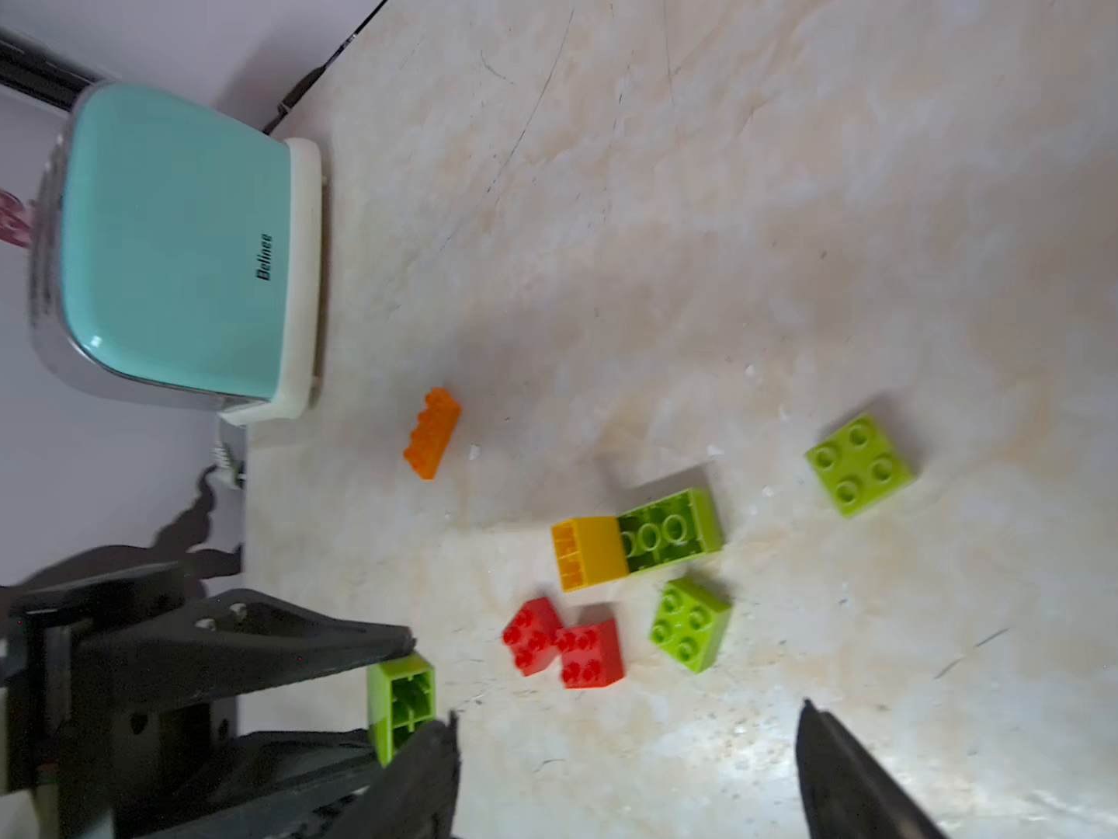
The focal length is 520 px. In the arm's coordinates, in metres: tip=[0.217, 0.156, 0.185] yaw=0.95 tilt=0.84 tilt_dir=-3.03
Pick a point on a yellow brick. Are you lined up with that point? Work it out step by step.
Yellow brick: pixel (588, 551)
Spot straight below the gripper: (863, 611)
Offset right in the image: about -0.113 m
Offset up in the image: about 0.022 m
Image right, in the arm's axes = (cos(yaw), sin(yaw)) = (cos(0.95), sin(0.95)) = (0.582, 0.813)
Image up, in the arm's axes = (-sin(yaw), cos(yaw)) = (-0.813, 0.582)
Move = offset right * image right + offset up * image up = -0.113 * (0.582, 0.813) + 0.022 * (-0.813, 0.582) = (-0.084, -0.079) m
New position = tip + move = (0.217, 0.156) + (-0.084, -0.079) = (0.133, 0.077) m
Length of the move = sqrt((-0.084)^2 + (-0.079)^2) = 0.115 m
Lined up (within 0.02 m)? 0.115 >= 0.02, so no
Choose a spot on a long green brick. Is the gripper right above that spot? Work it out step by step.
Long green brick: pixel (669, 524)
Spot straight below the gripper: (863, 611)
Offset right in the image: about -0.087 m
Offset up in the image: about 0.035 m
Image right, in the arm's axes = (cos(yaw), sin(yaw)) = (cos(0.95), sin(0.95)) = (0.582, 0.813)
Image up, in the arm's axes = (-sin(yaw), cos(yaw)) = (-0.813, 0.582)
Move = offset right * image right + offset up * image up = -0.087 * (0.582, 0.813) + 0.035 * (-0.813, 0.582) = (-0.079, -0.050) m
New position = tip + move = (0.217, 0.156) + (-0.079, -0.050) = (0.138, 0.106) m
Length of the move = sqrt((-0.079)^2 + (-0.050)^2) = 0.093 m
Lined up (within 0.02 m)? 0.093 >= 0.02, so no
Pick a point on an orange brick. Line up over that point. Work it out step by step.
Orange brick: pixel (433, 431)
Spot straight below the gripper: (863, 611)
Offset right in the image: about -0.304 m
Offset up in the image: about 0.100 m
Image right, in the arm's axes = (cos(yaw), sin(yaw)) = (cos(0.95), sin(0.95)) = (0.582, 0.813)
Image up, in the arm's axes = (-sin(yaw), cos(yaw)) = (-0.813, 0.582)
Move = offset right * image right + offset up * image up = -0.304 * (0.582, 0.813) + 0.100 * (-0.813, 0.582) = (-0.258, -0.189) m
New position = tip + move = (0.217, 0.156) + (-0.258, -0.189) = (-0.041, -0.033) m
Length of the move = sqrt((-0.258)^2 + (-0.189)^2) = 0.320 m
Lined up already (within 0.02 m)? 0.320 >= 0.02, so no
